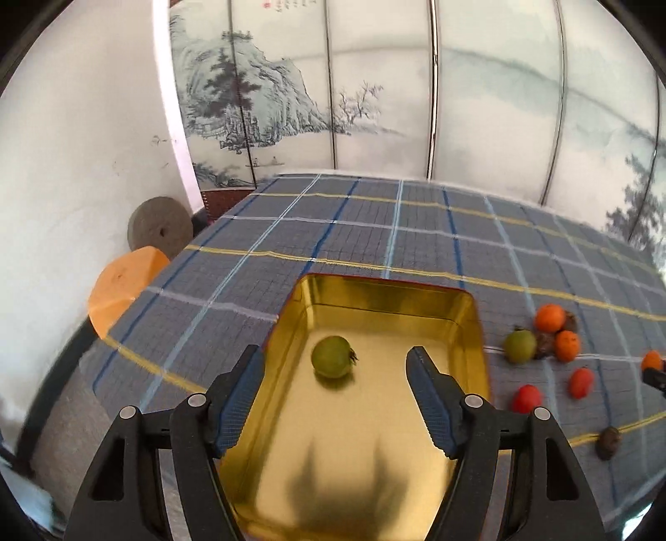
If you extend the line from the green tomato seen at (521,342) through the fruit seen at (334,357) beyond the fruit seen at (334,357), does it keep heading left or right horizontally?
left
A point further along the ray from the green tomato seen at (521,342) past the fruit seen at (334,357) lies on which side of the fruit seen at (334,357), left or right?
left
